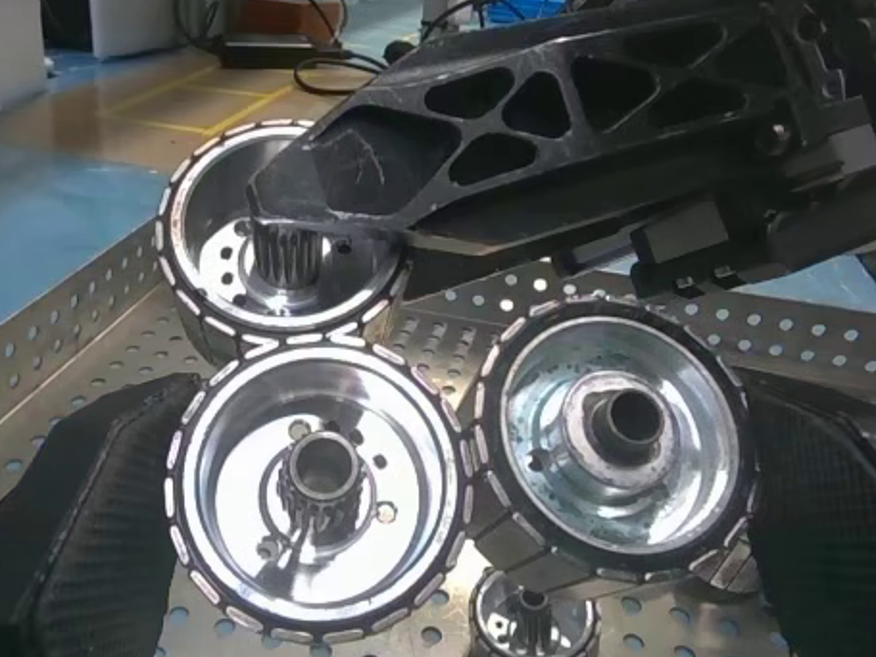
the metal roller seen at x=611, y=440 physical width ... 3.2 cm.
